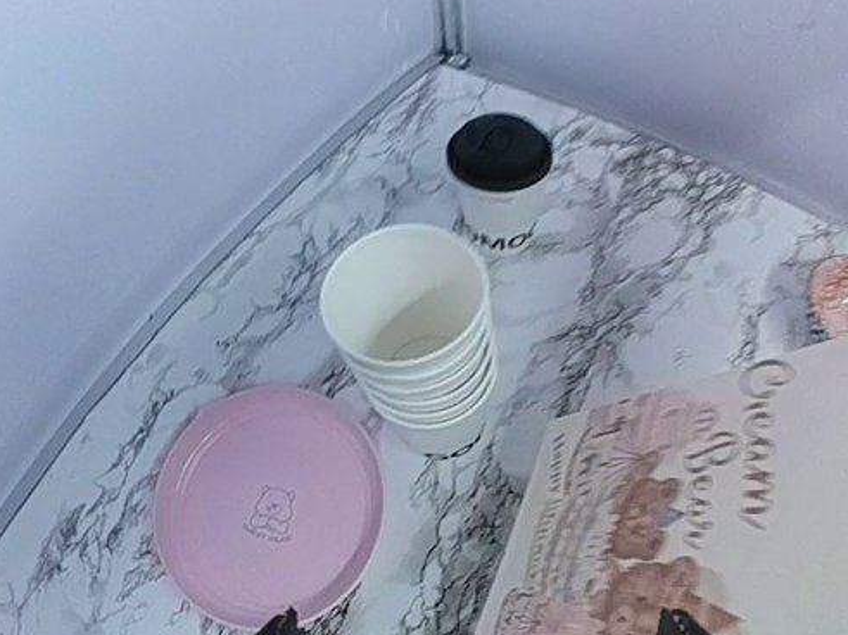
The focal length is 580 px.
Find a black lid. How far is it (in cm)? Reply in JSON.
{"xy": [499, 150], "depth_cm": 45.6}
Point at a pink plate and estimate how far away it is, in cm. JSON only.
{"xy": [268, 487], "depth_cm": 44.3}
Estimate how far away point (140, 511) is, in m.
0.44
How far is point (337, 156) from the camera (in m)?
0.64
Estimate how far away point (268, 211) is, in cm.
60.2
